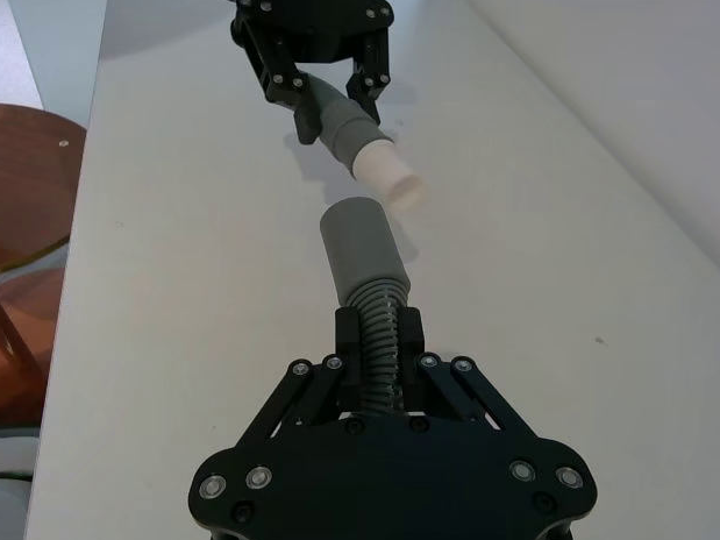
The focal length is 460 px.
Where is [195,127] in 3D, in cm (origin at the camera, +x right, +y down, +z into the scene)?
(-13.9, -12.1, 38.4)

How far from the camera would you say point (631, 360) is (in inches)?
10.96

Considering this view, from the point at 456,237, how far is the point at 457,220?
0.018 meters

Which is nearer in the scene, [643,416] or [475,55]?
[643,416]

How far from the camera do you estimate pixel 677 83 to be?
15.65 inches

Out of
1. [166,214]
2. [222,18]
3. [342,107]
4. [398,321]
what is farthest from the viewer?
[222,18]

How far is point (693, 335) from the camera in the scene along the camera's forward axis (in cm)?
29.4

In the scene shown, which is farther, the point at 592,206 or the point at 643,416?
the point at 592,206

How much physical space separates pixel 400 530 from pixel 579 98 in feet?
1.715

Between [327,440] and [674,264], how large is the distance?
0.328 m

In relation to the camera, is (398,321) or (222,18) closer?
(398,321)

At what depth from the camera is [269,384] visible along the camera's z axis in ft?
0.821

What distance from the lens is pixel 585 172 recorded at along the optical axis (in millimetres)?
393

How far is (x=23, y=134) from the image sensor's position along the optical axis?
76.1 cm

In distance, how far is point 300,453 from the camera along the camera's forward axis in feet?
0.363

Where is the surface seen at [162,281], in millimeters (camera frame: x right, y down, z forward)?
(-124, 7, 286)

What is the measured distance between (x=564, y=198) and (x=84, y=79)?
880mm

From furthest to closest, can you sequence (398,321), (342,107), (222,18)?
(222,18)
(342,107)
(398,321)

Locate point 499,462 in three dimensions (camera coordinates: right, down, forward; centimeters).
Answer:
(3.2, 4.4, 10.5)

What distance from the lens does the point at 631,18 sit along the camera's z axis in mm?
424

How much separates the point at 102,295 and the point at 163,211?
0.075 m

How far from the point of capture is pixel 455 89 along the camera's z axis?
460mm

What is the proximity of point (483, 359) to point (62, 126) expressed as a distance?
2.761 ft
